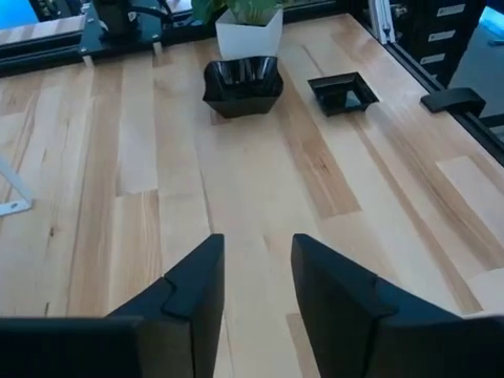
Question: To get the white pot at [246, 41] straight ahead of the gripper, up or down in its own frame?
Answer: up

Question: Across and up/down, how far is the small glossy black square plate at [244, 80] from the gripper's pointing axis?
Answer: right by 7 mm; up by 42 mm

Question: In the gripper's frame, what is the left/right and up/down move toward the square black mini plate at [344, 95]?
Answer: right by 123 mm; up by 27 mm

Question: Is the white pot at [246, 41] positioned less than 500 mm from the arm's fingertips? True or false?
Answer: true

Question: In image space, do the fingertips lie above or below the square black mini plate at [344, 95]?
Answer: below

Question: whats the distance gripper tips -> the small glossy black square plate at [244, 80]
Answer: around 347 mm

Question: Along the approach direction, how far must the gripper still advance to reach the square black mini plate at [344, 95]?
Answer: around 313 mm

